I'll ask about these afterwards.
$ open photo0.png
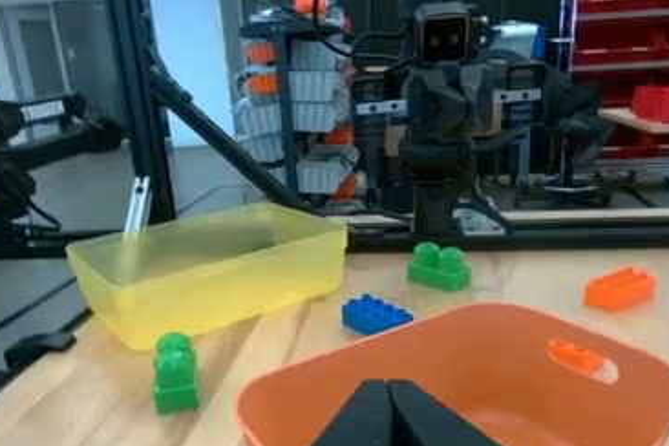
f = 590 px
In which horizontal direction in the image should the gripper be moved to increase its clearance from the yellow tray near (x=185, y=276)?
right
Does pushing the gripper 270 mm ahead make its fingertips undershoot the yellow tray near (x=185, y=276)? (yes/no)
yes
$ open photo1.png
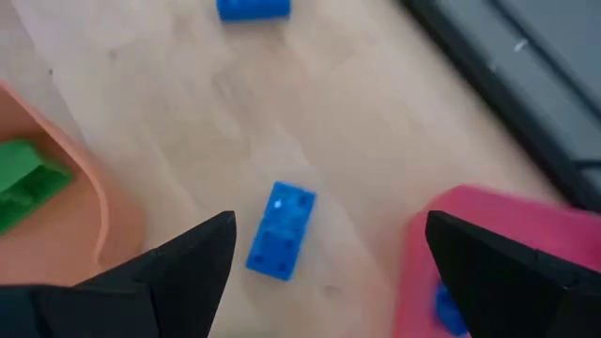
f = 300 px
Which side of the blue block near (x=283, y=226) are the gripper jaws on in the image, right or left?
right
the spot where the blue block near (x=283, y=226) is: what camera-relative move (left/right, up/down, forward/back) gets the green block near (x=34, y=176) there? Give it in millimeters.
174 to the right, 34 down, 0 back
